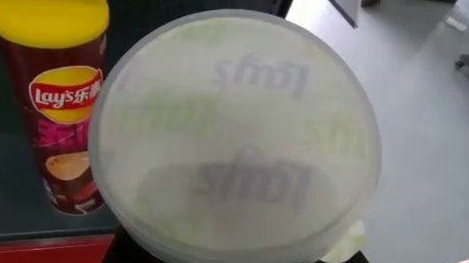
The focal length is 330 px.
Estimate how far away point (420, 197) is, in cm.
180.0
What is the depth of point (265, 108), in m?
0.07
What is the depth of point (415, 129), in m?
2.09
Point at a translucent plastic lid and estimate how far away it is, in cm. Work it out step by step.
Pixel: (235, 149)
Endpoints: (135, 46), (333, 244)
Apparent size = √((333 - 135)² + (244 - 46)²) = 280 px
Real size ≈ 6.6 cm
Depth = focal length · real size / apparent size = 330 · 6.6 / 280 = 7.8 cm
